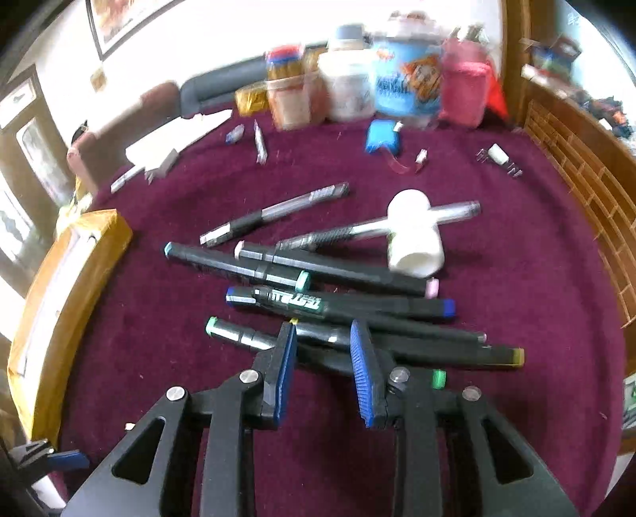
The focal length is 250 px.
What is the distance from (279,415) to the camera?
0.066 metres

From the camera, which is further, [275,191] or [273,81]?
[273,81]

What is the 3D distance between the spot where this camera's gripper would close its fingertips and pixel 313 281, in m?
0.044

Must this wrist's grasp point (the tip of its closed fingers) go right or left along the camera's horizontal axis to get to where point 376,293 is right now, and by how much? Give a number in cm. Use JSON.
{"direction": "right", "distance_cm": 3.5}

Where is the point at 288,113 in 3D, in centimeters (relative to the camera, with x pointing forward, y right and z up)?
(30.0, -4.5, 22.4)

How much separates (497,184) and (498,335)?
17.4 cm

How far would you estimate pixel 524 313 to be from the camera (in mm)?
128

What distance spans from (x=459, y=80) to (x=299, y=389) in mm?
394

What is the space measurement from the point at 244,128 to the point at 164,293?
0.329 m

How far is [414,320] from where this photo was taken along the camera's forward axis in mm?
134

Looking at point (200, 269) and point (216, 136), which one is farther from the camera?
point (216, 136)

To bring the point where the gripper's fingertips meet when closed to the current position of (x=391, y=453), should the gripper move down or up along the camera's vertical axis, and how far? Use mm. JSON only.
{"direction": "down", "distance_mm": 64}

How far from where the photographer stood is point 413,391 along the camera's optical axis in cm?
6.7

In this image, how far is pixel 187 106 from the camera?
1.169m

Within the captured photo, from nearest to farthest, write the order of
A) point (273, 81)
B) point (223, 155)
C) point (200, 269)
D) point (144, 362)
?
point (144, 362) → point (200, 269) → point (273, 81) → point (223, 155)

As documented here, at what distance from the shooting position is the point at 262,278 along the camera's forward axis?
0.531 ft

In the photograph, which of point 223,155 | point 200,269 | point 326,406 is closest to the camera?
point 326,406

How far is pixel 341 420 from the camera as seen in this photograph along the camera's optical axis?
11.7cm

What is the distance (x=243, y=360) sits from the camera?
14.5 cm

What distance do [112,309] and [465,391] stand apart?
0.291 meters

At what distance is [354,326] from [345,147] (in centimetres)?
23.9

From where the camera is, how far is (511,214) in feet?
0.586

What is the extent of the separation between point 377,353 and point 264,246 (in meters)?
0.120

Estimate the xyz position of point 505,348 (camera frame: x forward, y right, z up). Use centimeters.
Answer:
(10.6, 10.7, -4.6)

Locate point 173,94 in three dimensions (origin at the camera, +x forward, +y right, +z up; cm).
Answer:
(120.0, -106.2, 126.6)

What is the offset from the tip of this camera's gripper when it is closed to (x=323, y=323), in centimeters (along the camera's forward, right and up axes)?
(1.0, 0.1, 0.5)

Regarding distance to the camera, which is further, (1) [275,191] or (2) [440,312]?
(1) [275,191]
